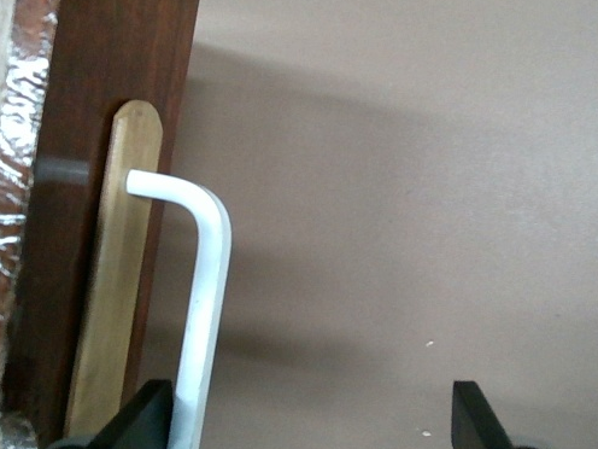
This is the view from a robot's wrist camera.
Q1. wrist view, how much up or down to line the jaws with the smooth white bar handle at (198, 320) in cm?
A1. You need 3.8 cm up.

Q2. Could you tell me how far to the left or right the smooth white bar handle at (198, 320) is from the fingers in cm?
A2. I'd say 3.2 cm to the left.

